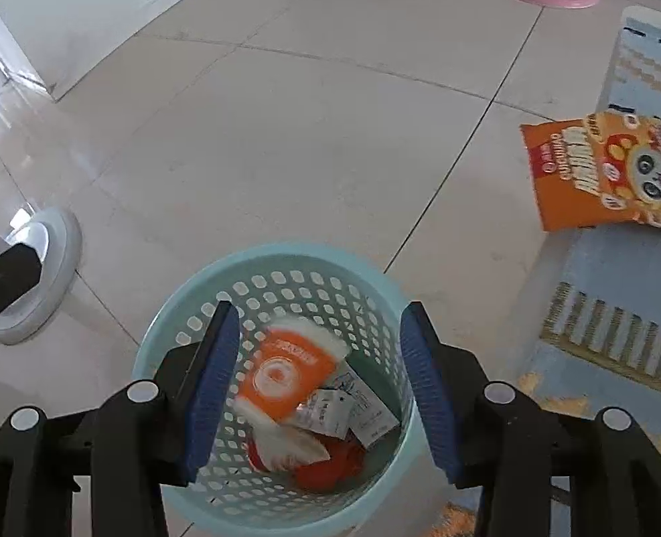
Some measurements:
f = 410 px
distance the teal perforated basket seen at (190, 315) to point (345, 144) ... 52.9 cm
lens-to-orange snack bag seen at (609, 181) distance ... 17.6 cm
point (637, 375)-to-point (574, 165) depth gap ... 3.9 cm
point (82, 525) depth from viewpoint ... 51.0 cm
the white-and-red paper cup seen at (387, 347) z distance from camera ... White-and-red paper cup not found
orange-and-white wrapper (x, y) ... (284, 372)
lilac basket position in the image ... Not visible
